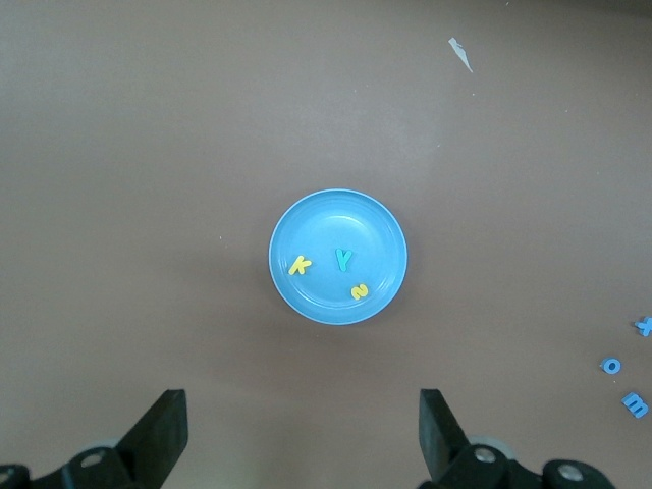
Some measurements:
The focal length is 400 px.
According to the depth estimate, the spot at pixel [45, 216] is 59.3 cm from the camera.
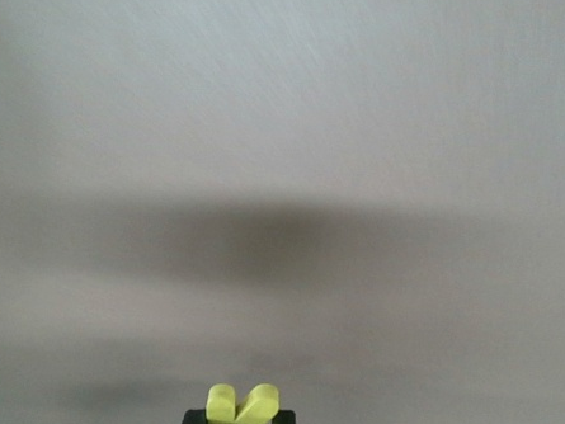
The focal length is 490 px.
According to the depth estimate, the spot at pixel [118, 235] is 18.8 cm from the camera.
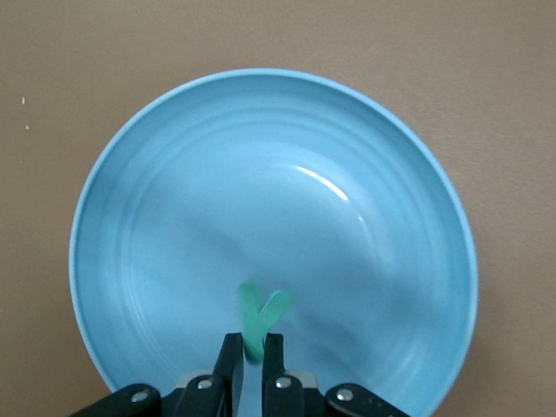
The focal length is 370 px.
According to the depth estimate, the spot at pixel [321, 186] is 18.3 cm from the camera.
